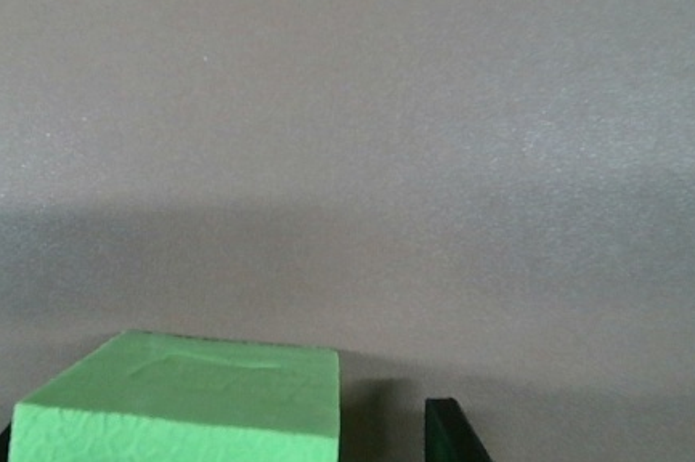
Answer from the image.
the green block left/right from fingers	0.010 m to the left
